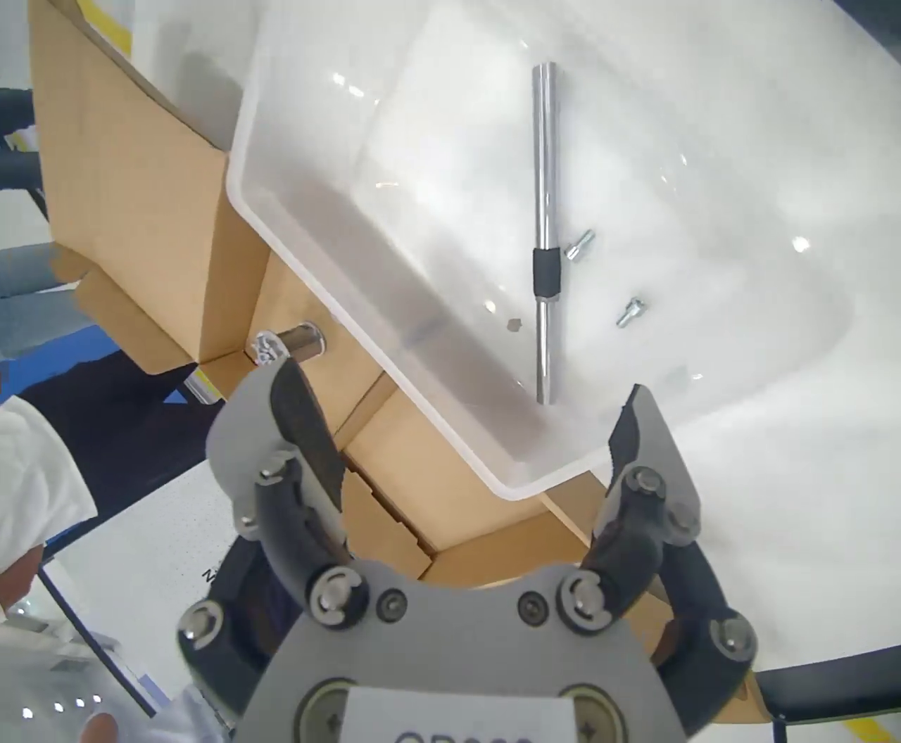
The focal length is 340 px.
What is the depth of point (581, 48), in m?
0.174
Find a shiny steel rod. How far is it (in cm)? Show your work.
Location: (545, 210)
Opposite edges: (546, 63), (546, 405)
Apparent span = 405 - 63 = 342 px
Physical span ≈ 22.3 cm
Depth = focal length × physical span / apparent span = 340 × 22.3 / 342 = 22.2 cm
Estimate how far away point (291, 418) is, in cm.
9.9
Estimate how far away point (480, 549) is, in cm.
37.3
